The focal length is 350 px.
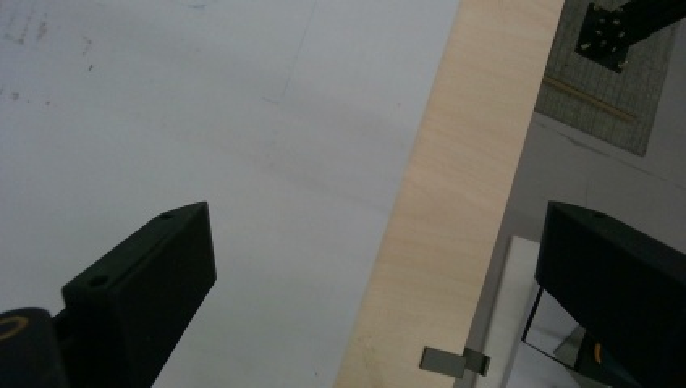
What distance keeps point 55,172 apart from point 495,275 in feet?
3.62

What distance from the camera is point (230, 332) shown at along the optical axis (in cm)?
32.6

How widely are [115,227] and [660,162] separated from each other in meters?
1.59

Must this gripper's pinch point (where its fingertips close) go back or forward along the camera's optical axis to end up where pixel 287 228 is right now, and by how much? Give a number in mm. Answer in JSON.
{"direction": "forward", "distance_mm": 228}

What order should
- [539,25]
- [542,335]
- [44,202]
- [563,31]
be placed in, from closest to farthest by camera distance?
1. [44,202]
2. [539,25]
3. [542,335]
4. [563,31]

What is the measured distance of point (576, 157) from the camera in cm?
115.9

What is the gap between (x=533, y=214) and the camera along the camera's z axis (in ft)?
3.70

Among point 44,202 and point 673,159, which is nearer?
point 44,202

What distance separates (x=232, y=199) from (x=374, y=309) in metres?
0.18

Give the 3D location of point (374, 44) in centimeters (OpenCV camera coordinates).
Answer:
(3.3, -15.5, 36.5)

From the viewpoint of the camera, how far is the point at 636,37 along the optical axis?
42.35 inches

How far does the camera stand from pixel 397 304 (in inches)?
14.22

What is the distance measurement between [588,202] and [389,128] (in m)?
1.11

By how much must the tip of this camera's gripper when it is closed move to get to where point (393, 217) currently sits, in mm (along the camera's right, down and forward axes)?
(45, 18, 254)

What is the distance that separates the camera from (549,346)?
3.436 ft

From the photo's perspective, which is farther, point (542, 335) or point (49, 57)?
point (542, 335)

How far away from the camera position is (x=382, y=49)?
0.37 meters

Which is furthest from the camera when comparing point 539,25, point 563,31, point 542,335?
point 563,31

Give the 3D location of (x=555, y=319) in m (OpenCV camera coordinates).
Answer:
(0.645, 0.381, 1.057)

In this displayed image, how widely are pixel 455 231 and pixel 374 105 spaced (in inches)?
6.24

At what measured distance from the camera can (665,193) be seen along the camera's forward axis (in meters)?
1.21

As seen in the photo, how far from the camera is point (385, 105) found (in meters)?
0.36

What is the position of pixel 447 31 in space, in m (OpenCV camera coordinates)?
(0.113, -0.175, 0.378)

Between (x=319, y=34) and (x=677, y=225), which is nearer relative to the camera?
(x=319, y=34)

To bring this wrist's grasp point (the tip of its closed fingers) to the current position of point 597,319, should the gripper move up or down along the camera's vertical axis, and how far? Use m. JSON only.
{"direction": "down", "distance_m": 0.023}

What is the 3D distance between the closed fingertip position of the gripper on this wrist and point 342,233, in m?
0.24

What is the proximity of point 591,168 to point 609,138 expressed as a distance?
0.418 feet
